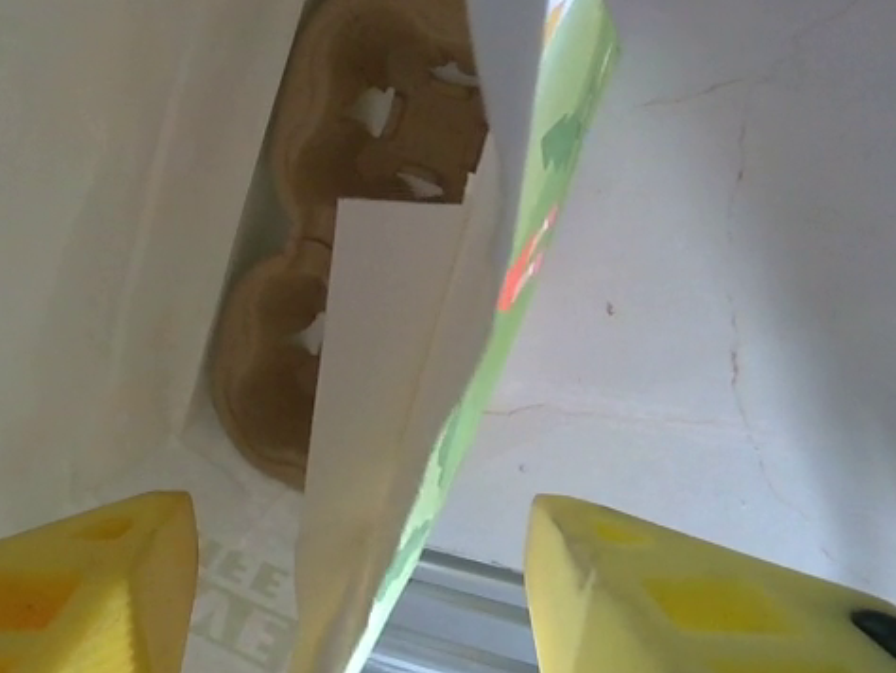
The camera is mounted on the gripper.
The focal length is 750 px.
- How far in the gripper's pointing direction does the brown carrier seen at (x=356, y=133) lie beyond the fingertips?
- The brown carrier seen at (x=356, y=133) is 24.0 centimetres ahead.
